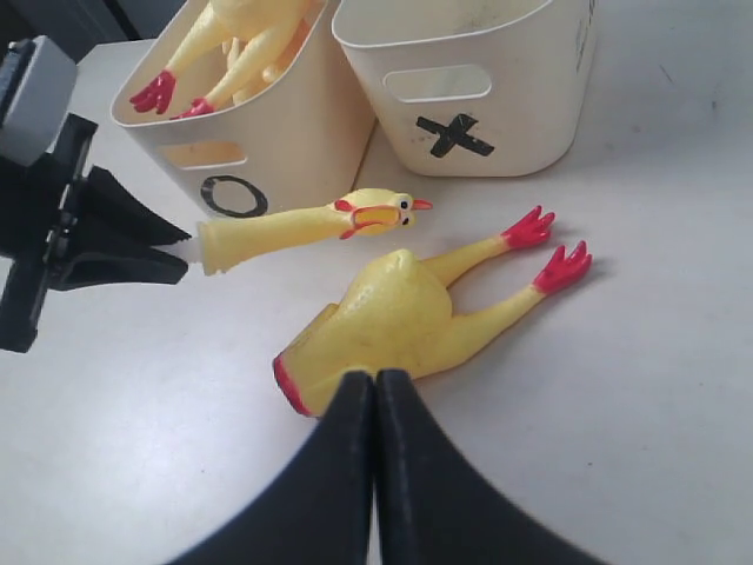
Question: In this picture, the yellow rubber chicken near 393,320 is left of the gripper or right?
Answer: Right, I think.

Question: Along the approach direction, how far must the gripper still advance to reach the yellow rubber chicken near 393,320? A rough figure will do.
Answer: I'd say 23cm.

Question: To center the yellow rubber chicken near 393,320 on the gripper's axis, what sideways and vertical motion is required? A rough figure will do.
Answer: You'd move 2cm right and 9cm down.

